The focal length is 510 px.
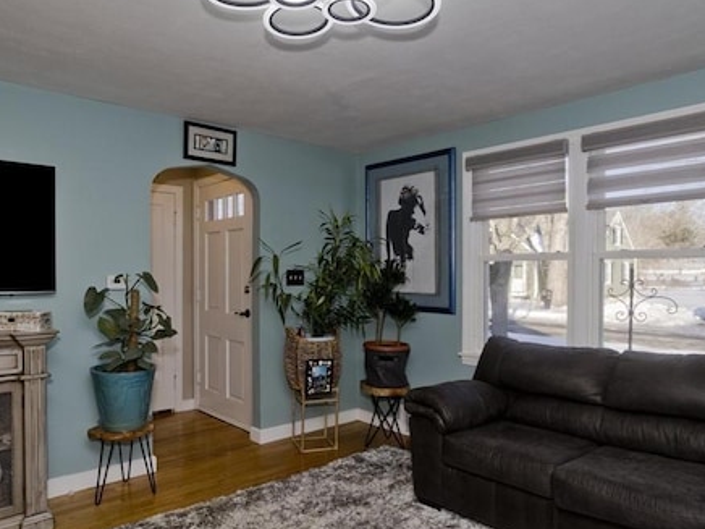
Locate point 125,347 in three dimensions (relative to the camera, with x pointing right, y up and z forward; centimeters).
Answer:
(-142, -52, 308)

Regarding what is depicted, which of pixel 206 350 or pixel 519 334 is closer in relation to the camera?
pixel 519 334

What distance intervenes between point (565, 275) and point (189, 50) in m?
2.72

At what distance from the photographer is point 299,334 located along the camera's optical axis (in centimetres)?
394

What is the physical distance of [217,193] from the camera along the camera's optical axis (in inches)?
186

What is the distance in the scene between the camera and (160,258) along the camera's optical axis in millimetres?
4767

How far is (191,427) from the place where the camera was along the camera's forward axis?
4.43 meters

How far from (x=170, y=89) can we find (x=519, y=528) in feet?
10.1

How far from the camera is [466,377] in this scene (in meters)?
4.00

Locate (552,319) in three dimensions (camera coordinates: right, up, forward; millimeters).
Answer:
(1359, -384, 3651)

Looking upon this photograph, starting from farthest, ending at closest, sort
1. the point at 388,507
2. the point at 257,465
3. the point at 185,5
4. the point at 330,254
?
the point at 330,254
the point at 257,465
the point at 388,507
the point at 185,5

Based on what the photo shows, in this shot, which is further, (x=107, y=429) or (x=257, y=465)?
(x=257, y=465)

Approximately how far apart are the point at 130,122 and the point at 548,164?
2.83 meters

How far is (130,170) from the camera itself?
338 cm

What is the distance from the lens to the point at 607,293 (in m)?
3.42

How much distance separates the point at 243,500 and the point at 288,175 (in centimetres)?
254

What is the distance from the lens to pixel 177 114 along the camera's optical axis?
3.52m

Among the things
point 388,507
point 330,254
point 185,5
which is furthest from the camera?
point 330,254

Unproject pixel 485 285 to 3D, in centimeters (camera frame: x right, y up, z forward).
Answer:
(101, -17, 404)

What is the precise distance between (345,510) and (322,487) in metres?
0.33

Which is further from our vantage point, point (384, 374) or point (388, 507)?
point (384, 374)

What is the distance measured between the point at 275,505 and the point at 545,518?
144 cm

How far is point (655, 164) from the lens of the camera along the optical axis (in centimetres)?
315
